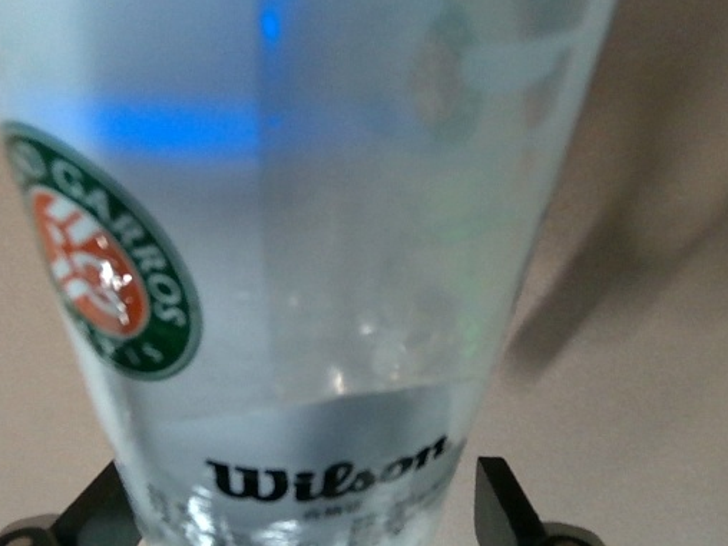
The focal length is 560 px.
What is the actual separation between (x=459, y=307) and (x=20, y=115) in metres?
0.099

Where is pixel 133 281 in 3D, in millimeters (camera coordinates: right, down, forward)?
(-42, 2, 100)

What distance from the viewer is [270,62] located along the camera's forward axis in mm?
94

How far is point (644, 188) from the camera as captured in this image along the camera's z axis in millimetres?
120

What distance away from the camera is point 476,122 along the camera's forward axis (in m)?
0.105

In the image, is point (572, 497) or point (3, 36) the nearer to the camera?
point (3, 36)

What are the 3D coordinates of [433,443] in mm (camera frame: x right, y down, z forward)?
(15, 38, 124)

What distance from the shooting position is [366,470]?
0.366 ft

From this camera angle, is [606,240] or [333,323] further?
[606,240]

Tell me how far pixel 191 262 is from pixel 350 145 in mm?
36

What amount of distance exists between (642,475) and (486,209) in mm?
123

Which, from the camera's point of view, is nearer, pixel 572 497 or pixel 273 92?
pixel 273 92

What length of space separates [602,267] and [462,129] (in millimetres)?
55

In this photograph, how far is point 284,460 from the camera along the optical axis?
0.104m

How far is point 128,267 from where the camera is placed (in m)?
0.100

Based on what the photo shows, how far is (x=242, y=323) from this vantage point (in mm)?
101

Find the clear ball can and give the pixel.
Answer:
(300, 273)

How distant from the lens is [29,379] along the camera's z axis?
0.640 ft
